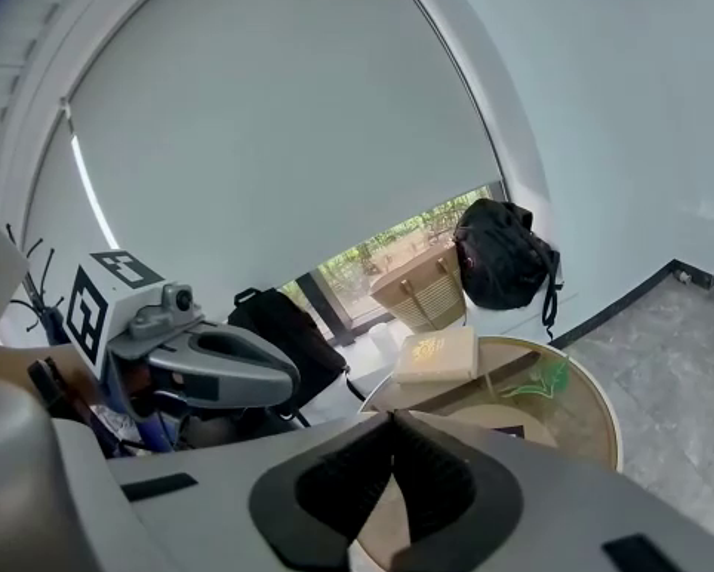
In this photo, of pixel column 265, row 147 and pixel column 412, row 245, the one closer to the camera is pixel column 265, row 147.
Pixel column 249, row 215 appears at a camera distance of 87.1 centimetres.
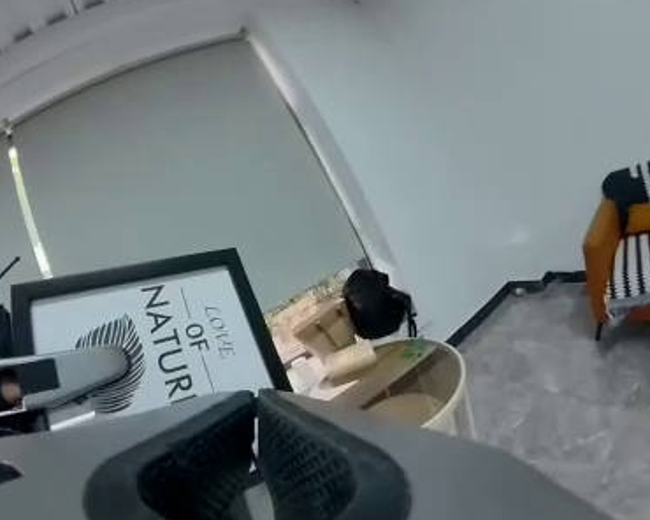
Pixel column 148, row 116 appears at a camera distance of 125.6 centimetres.
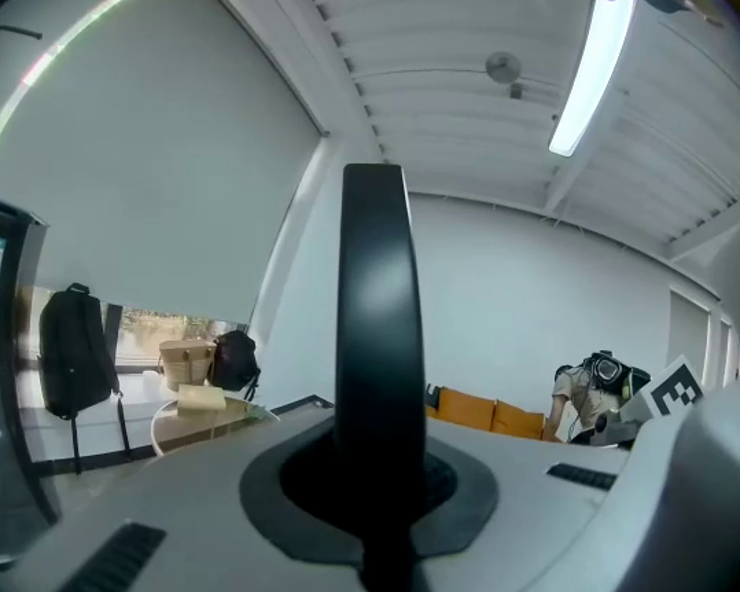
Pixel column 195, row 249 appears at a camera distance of 97.9 centimetres.
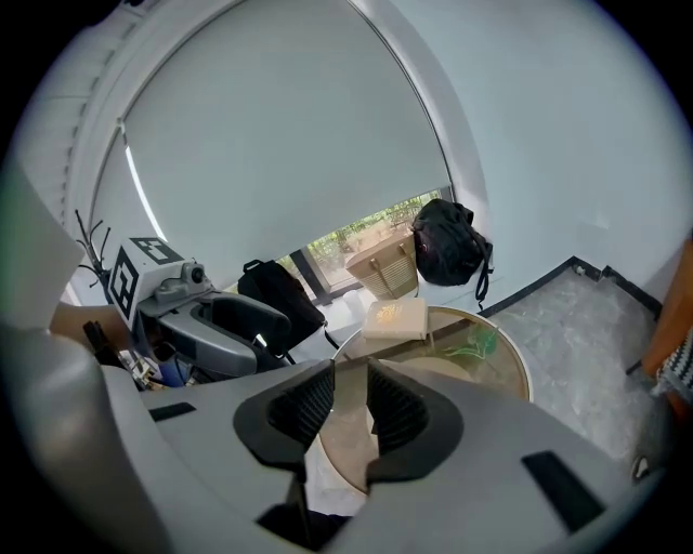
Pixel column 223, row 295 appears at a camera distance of 17.3 centimetres.
